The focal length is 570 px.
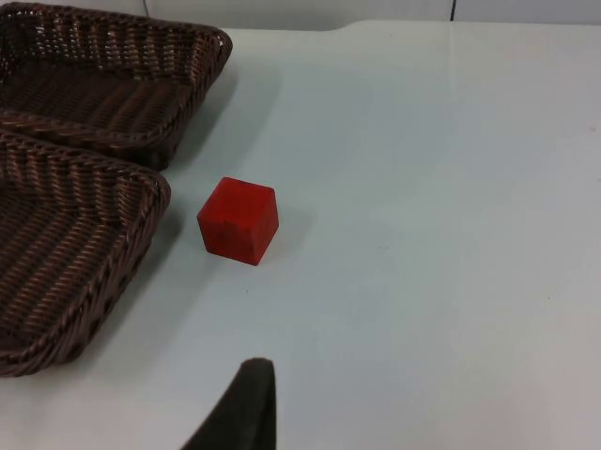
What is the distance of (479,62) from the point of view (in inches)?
25.89

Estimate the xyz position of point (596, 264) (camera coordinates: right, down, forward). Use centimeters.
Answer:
(24.2, 1.9, 47.0)

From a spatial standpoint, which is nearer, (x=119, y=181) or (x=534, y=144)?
(x=119, y=181)

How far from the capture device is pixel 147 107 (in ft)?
1.999

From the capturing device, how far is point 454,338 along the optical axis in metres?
0.433

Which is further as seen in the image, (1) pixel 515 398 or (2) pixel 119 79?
(2) pixel 119 79

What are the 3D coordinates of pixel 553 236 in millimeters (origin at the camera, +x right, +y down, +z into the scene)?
(216, -4, 491)

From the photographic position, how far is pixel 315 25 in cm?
74.2

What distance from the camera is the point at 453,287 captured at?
463mm

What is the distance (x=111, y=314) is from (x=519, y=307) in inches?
12.72

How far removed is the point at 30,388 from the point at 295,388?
195 millimetres

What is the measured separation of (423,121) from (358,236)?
0.564 ft

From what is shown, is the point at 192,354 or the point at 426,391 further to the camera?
the point at 192,354

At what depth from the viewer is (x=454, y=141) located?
1.889 ft

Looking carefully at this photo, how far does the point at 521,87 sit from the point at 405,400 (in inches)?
15.43

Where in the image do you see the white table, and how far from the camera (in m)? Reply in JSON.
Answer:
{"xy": [451, 187], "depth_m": 0.535}

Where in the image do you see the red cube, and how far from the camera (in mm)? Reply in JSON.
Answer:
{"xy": [238, 220], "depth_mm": 456}

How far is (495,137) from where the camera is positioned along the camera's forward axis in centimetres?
57.6

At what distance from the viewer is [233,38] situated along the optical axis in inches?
28.24
